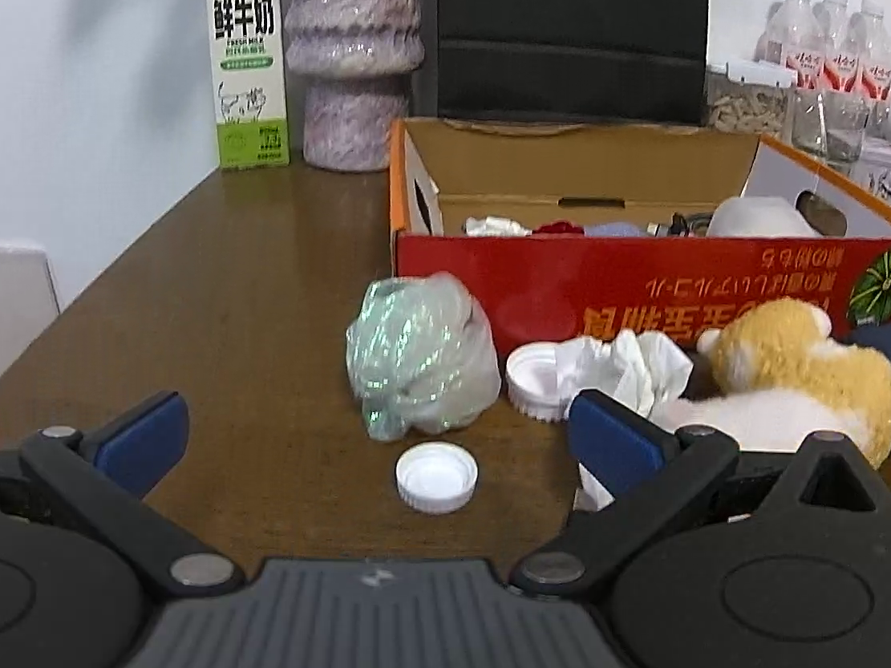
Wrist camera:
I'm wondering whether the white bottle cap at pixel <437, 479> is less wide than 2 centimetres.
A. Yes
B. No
B.
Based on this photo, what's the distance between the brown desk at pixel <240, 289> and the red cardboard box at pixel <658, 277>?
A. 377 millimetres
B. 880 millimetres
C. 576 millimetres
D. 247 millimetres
D.
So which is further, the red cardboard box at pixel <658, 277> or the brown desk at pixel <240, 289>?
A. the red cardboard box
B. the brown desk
B.
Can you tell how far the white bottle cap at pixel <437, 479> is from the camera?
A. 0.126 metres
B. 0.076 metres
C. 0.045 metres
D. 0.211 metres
D.
